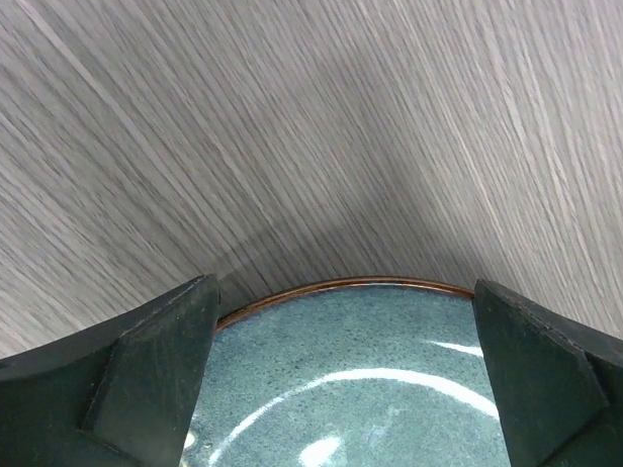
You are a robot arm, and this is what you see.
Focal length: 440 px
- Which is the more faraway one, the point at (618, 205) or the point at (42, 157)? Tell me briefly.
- The point at (618, 205), I'd say.
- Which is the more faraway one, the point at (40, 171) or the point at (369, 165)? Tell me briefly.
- The point at (369, 165), I'd say.
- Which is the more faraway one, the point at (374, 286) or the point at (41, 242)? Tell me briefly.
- The point at (374, 286), I'd say.
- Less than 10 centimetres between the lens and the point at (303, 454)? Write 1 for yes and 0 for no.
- 0
